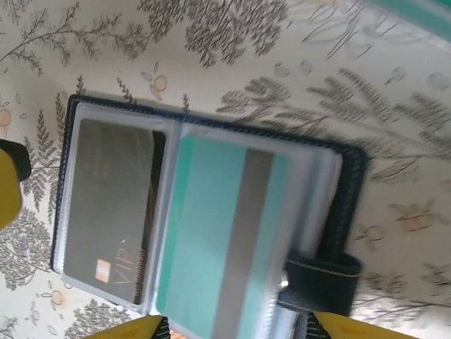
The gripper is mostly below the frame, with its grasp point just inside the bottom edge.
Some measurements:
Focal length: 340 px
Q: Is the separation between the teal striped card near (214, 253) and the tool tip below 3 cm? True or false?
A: false
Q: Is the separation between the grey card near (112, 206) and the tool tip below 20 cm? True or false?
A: true
